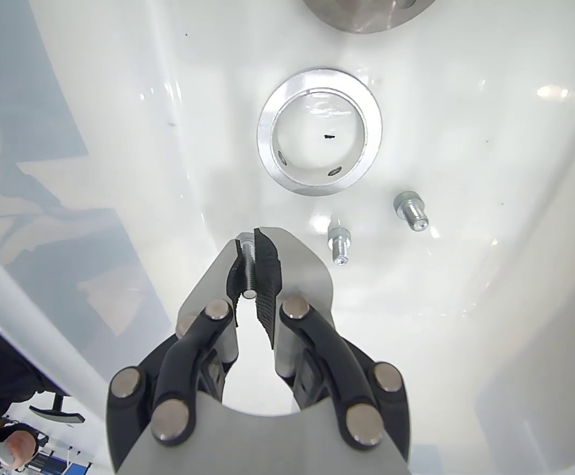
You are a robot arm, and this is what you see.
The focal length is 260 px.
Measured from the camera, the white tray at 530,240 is 5.3 inches away.
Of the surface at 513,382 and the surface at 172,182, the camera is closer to the surface at 172,182.
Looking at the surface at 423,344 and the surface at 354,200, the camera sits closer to the surface at 354,200.
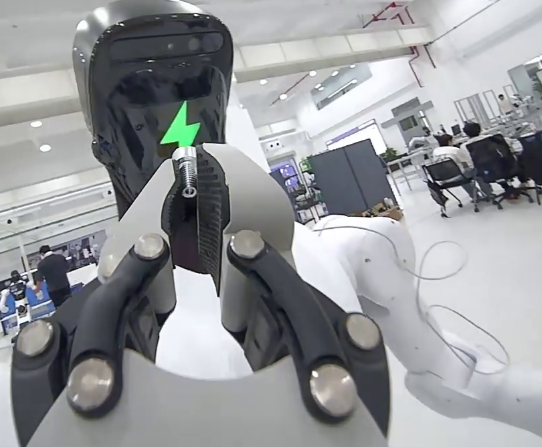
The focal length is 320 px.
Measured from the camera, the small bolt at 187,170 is 4.8 inches away.
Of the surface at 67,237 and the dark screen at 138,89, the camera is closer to the dark screen at 138,89.
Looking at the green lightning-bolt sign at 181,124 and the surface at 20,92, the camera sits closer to the green lightning-bolt sign at 181,124.
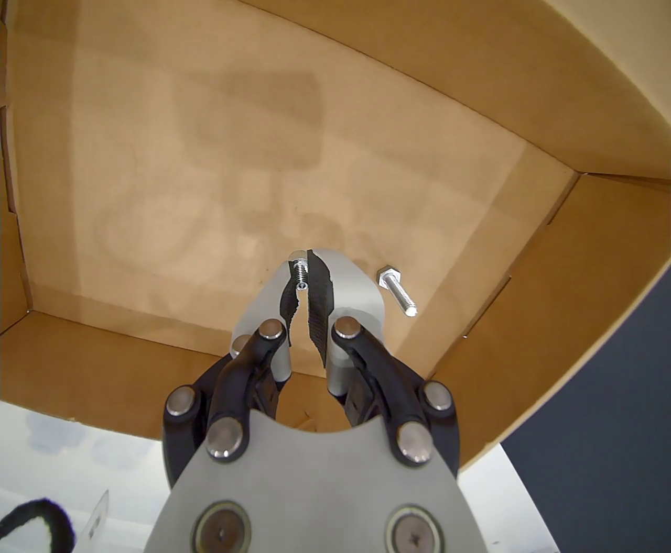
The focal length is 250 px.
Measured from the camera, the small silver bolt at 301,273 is 5.0 inches away.
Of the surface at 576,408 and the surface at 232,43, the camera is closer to the surface at 232,43.
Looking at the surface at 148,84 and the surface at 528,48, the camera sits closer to the surface at 528,48.
